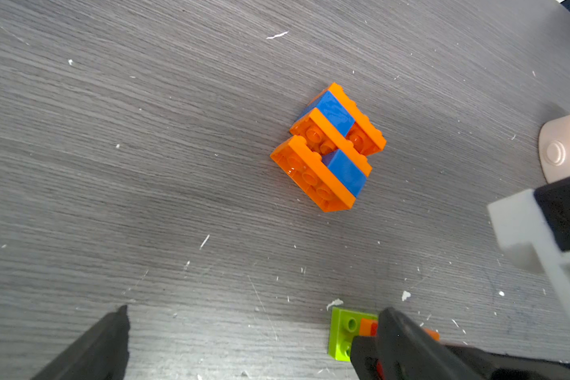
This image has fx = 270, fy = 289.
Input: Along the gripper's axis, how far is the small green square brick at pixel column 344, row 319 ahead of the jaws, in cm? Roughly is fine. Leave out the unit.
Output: 7
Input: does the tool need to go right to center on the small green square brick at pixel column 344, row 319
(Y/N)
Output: Y
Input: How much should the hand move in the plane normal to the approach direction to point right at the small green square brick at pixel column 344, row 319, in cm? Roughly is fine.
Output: right 7, then down 9
